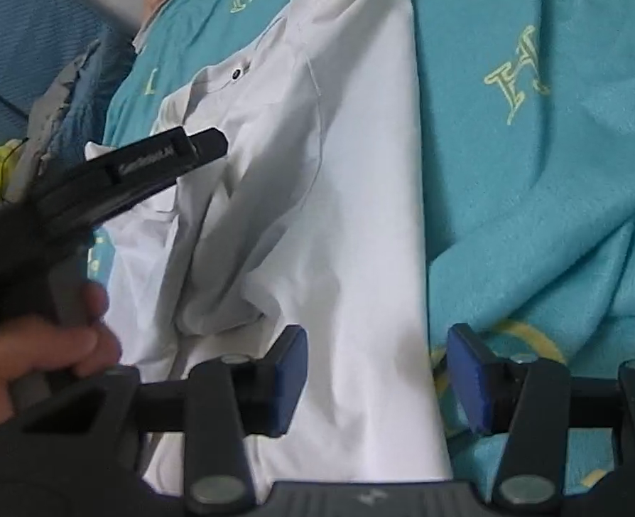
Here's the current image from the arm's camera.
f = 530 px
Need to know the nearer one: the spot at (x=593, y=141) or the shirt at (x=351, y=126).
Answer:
the spot at (x=593, y=141)
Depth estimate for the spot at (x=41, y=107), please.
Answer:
46.5 inches
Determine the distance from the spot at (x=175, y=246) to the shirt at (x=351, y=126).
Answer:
5.1 inches
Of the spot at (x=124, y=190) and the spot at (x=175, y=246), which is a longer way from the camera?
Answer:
the spot at (x=175, y=246)
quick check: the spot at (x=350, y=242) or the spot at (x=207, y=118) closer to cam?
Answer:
the spot at (x=350, y=242)
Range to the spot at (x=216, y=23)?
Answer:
22.1 inches
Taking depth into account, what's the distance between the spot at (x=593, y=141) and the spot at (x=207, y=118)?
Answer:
13.3 inches
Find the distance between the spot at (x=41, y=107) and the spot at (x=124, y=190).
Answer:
48.4 inches
